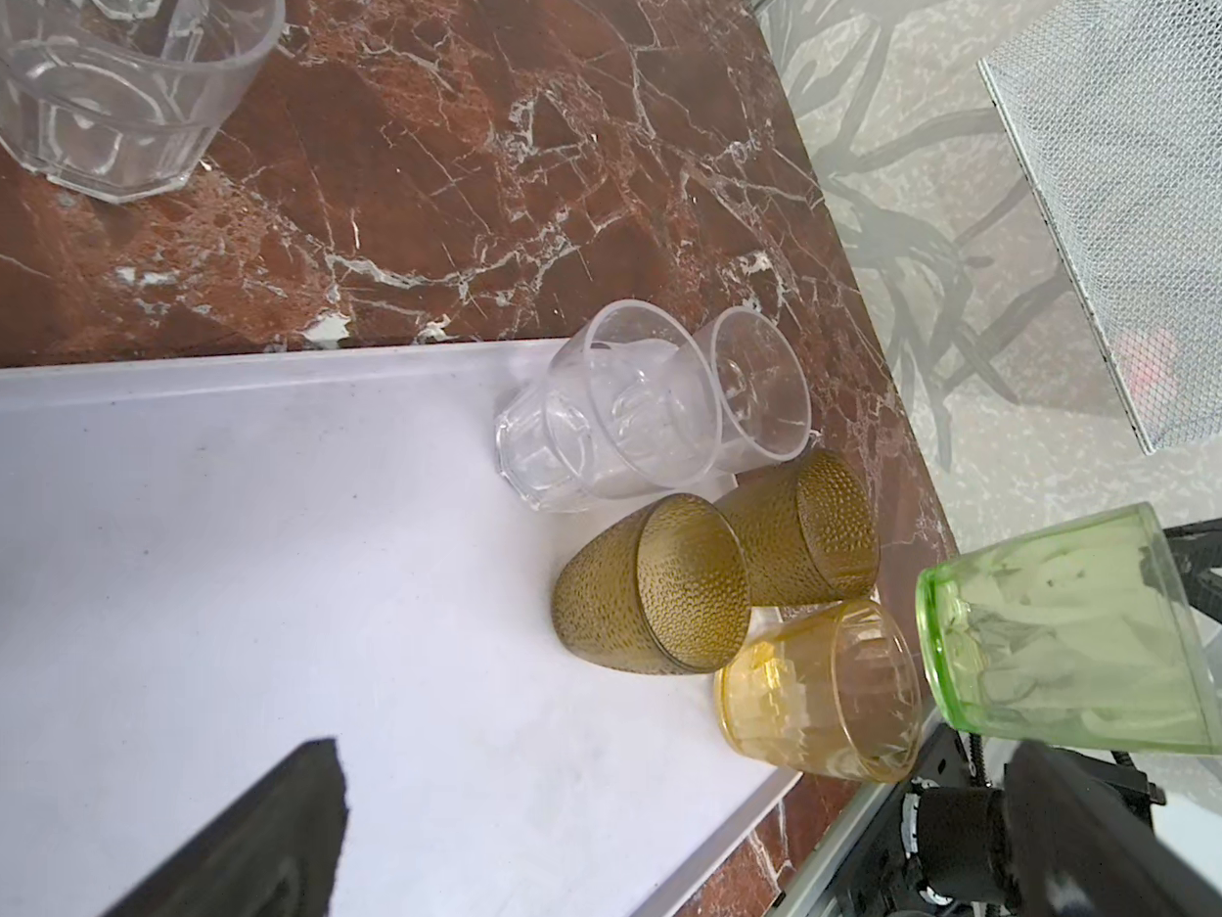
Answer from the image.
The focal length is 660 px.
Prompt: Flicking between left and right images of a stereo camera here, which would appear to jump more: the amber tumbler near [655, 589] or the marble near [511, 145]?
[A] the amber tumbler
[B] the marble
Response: A

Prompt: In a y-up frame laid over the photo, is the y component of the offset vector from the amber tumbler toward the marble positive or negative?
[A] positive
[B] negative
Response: A

